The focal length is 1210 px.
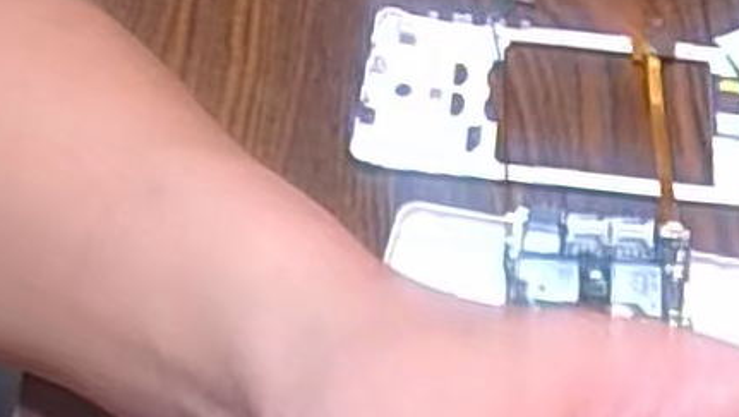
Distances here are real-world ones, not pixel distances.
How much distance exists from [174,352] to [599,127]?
7.74 inches

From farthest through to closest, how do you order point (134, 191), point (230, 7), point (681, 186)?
point (230, 7)
point (681, 186)
point (134, 191)

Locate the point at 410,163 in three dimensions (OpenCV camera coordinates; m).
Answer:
(0.014, -0.015, 0.400)

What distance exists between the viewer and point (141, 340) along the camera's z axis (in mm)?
273

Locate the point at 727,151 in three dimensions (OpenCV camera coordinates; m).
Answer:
(0.122, -0.019, 0.404)

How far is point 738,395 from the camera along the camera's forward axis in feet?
0.628

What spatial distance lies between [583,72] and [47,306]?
21.1cm

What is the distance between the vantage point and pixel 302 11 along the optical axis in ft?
1.459

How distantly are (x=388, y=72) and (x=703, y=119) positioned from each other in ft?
0.367

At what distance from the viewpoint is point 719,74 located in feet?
1.392

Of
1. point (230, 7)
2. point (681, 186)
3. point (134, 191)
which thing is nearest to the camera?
point (134, 191)

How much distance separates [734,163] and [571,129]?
5.6 centimetres

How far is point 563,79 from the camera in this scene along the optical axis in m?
0.426

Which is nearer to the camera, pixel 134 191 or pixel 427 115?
pixel 134 191

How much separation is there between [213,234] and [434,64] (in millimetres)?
180

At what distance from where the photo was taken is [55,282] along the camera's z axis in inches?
11.75

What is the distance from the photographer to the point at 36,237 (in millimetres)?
300

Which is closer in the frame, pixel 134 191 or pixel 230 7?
pixel 134 191

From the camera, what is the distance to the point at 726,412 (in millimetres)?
191

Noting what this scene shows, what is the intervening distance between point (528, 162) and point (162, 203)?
0.511 feet

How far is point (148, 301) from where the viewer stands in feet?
0.894

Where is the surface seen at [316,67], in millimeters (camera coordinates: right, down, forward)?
(-18, -50, 426)
